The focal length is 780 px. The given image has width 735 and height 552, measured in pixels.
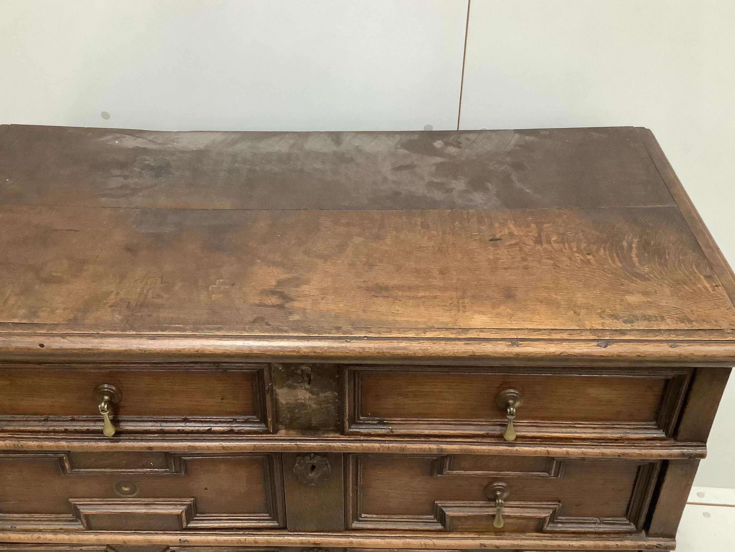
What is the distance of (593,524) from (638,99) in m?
0.91

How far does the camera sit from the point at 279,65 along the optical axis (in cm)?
170

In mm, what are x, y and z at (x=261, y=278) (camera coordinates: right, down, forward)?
(-176, 4, 1280)

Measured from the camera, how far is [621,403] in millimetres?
1296

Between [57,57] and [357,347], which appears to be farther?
[57,57]

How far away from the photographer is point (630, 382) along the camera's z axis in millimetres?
1273

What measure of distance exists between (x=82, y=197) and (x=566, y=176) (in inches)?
36.6

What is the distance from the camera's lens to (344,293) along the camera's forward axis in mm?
1250

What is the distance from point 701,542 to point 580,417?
108cm

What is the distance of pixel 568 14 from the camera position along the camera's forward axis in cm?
164

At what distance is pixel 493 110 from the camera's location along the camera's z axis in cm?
175

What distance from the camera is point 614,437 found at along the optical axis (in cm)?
132

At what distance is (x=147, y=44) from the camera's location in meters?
1.68

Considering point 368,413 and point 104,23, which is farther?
point 104,23

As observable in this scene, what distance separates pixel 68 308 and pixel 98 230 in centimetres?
20

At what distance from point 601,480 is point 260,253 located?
0.73 meters

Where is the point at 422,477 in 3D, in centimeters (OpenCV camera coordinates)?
(10, 36, 140)

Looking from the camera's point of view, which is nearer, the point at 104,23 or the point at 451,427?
the point at 451,427

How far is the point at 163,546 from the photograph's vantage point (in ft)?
4.87

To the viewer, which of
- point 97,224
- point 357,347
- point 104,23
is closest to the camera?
point 357,347

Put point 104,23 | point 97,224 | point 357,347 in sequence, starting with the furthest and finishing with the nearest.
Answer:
point 104,23, point 97,224, point 357,347

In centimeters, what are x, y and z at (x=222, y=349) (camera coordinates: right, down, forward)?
(-22, 11, 117)

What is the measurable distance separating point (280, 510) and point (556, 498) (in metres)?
0.51
